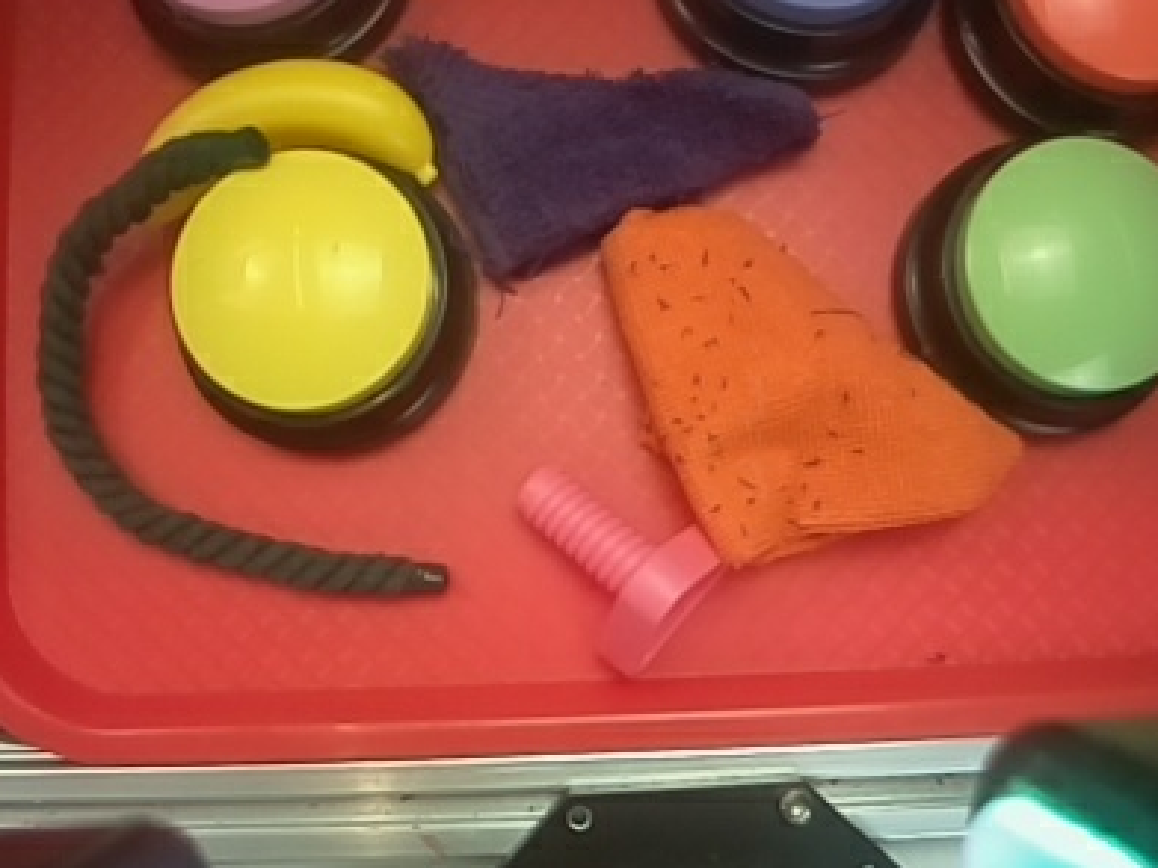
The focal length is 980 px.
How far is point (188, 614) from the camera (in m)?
0.286
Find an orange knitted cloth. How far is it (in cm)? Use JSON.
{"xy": [795, 398], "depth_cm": 26.2}
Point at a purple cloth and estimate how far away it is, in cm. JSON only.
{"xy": [576, 134], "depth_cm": 27.8}
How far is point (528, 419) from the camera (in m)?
0.289
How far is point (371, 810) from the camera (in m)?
0.285
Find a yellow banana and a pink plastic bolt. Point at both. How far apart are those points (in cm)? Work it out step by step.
Yellow banana: pixel (291, 99), depth ≈ 26.5 cm
Pink plastic bolt: pixel (617, 564), depth ≈ 26.6 cm
Gap across the image ≈ 15.7 cm
Depth gap = 26.6 − 26.5 = 0.1 cm
Distance = √(gap across the image² + depth gap²) = √(15.7² + 0.1²) = 15.7 cm
